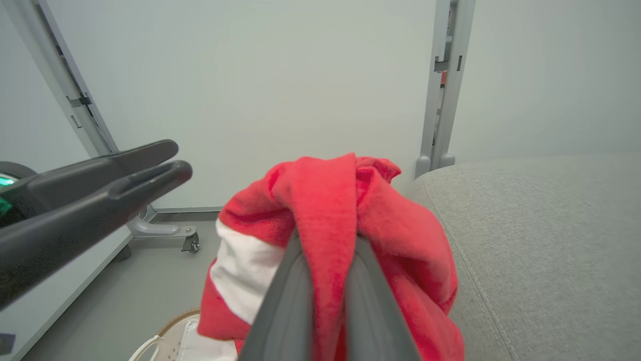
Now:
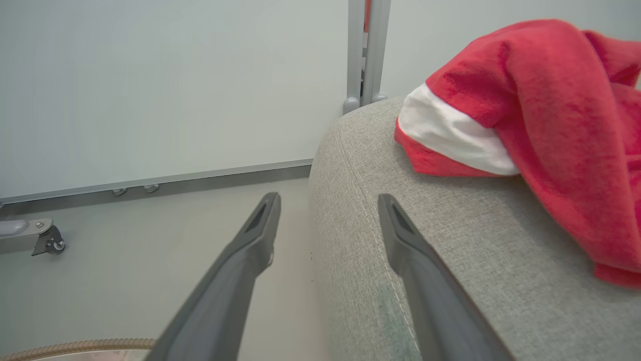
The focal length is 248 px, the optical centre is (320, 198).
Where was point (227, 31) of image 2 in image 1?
[339, 111]
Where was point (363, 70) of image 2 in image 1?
[434, 138]
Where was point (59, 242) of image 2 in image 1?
[197, 245]
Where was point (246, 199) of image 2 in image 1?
hidden
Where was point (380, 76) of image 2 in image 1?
[448, 141]
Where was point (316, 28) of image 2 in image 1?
[401, 109]
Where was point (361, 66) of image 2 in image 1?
[432, 135]
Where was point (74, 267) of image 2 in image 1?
[206, 264]
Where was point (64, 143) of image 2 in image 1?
[214, 176]
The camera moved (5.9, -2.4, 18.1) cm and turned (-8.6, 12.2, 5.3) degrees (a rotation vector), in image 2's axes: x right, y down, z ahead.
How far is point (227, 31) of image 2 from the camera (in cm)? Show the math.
In image 1: (339, 111)
Lens distortion: small
Corrected for the turn = (339, 111) rotated by (8.6, -12.2, -5.3) degrees = (275, 66)
Parallax in x = 275 - 227 = 48 px
Pixels from centre = 275 - 320 = -45 px
Depth = (focal length * move right - pixels from centre * move ahead) / parallax = (248 * 5.9 - (-45) * 18.1) / 48 = (1463.2 - (-814.5)) / 48 = 2277.7 / 48 = 47.5 cm
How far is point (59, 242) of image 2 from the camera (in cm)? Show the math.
In image 1: (197, 245)
Lens distortion: too large to triangulate
Depth: about 59.8 cm
